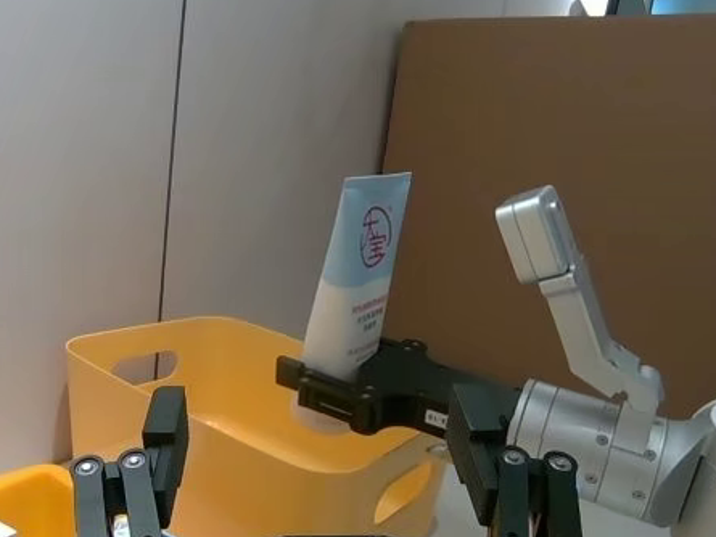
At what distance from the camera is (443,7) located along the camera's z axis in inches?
42.65

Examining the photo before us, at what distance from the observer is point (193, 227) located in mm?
645

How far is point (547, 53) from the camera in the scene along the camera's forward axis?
2.784 ft

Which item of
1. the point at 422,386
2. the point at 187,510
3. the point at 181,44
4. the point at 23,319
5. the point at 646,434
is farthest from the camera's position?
the point at 181,44

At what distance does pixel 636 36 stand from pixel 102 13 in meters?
0.622

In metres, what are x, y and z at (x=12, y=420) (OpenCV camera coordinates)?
(-0.283, 0.124, 0.488)

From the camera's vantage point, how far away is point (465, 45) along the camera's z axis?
2.952ft

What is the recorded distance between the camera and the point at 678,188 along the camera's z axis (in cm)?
79.2

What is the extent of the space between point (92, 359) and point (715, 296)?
70.1cm

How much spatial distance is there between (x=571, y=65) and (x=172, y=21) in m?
0.516

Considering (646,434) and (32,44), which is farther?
(32,44)

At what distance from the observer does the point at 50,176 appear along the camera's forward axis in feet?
1.568

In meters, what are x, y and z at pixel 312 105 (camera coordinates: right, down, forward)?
(-0.057, -0.204, 0.797)

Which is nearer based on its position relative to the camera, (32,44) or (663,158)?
(32,44)

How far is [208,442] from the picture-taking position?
0.406 metres

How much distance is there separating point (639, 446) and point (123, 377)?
45.8 centimetres

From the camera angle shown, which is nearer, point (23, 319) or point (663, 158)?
point (23, 319)

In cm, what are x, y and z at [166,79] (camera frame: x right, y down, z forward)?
(-17.6, -17.4, 57.1)

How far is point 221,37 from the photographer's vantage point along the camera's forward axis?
62.3 cm

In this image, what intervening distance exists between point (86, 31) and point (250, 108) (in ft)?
0.739

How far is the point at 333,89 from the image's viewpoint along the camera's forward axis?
832 millimetres

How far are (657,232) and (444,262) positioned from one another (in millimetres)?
277

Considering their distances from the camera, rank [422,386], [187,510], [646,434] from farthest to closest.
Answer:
[187,510] > [422,386] > [646,434]
